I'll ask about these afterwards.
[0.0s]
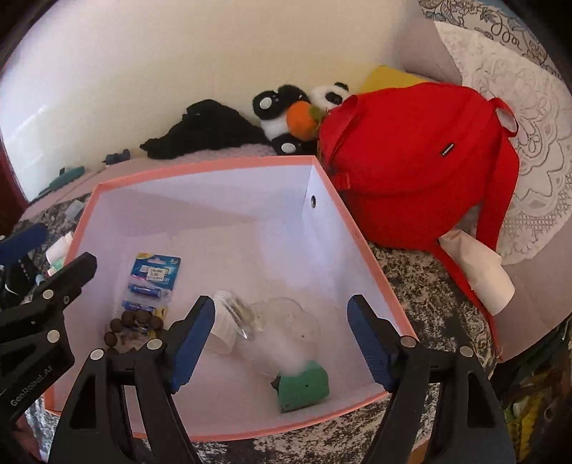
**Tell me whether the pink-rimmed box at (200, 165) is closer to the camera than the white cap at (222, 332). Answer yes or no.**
no

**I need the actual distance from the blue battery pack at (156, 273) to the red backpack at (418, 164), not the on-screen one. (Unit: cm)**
46.0 cm

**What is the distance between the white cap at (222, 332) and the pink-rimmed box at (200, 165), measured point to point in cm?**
21.3 cm

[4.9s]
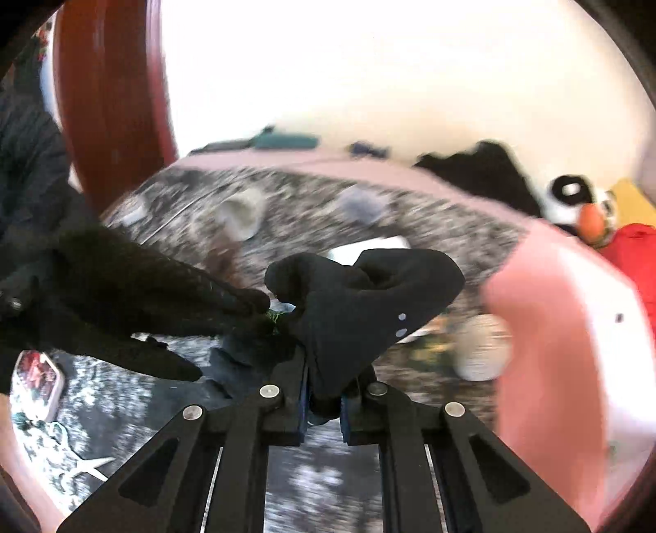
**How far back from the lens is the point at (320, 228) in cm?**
33.4 cm

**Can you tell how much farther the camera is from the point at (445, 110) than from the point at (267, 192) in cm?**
6.2 cm

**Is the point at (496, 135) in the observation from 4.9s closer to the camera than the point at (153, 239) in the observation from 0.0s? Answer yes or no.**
no

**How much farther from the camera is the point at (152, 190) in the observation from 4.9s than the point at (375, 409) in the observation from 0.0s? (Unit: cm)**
20.0 cm

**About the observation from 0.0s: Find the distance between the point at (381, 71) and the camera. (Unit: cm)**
48.4 cm

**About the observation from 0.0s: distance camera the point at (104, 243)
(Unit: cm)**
24.9 cm

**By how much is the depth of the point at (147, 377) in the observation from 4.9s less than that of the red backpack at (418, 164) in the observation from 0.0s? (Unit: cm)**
12.2 cm

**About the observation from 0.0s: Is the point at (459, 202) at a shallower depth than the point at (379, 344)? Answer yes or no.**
no

